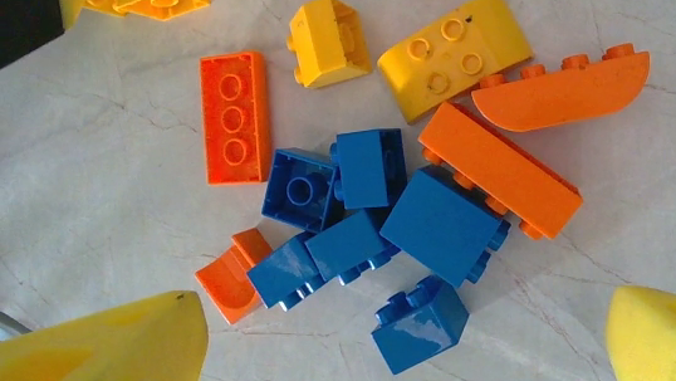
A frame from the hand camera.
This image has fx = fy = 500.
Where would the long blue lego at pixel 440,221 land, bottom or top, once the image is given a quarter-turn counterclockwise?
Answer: top
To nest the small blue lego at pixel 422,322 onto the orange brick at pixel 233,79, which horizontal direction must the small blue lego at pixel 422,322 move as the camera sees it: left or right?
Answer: left
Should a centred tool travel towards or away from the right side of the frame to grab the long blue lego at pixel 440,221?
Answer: towards
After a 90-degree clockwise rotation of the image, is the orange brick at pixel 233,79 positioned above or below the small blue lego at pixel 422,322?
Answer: above
